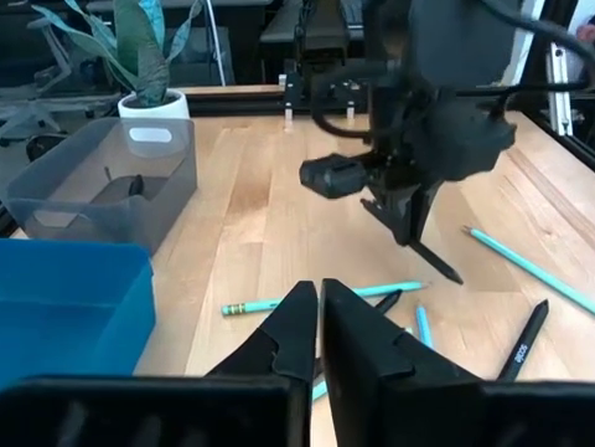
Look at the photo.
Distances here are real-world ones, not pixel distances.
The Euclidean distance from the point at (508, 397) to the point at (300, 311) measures 2.0in.
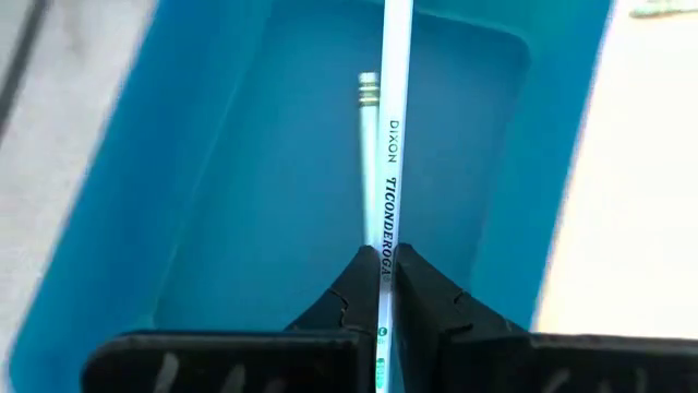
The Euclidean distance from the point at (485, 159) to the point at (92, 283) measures 8.1in.
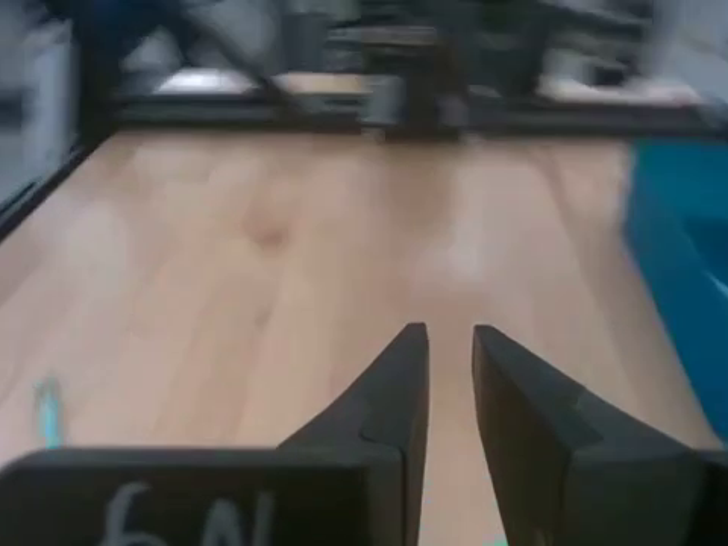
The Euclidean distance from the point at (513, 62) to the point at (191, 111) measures 15.9in.
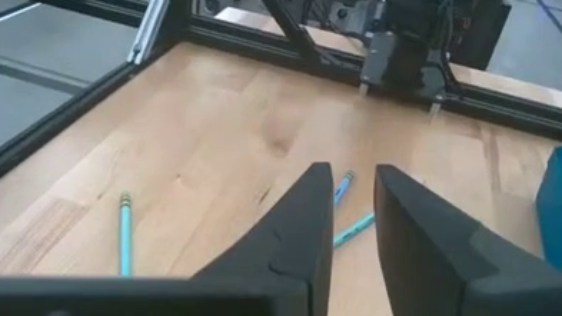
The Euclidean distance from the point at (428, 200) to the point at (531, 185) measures 21.2in.
